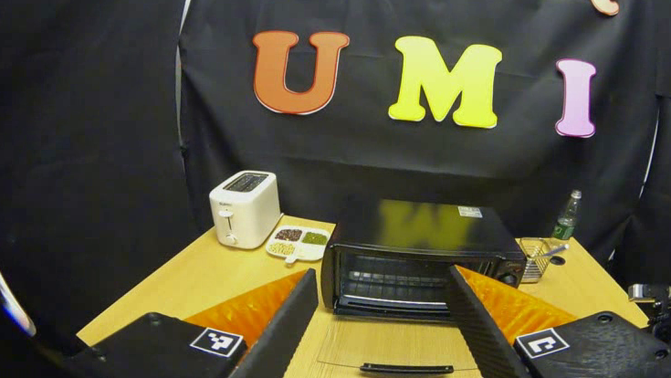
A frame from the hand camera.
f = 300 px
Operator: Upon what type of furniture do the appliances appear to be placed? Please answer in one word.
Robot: Table
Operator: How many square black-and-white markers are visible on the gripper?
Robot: There are two square black-and-white markers on the gripper.
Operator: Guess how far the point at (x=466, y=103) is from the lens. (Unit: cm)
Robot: 76.8cm
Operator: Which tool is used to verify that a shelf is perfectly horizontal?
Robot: A spirit level
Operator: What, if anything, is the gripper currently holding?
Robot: Nothing
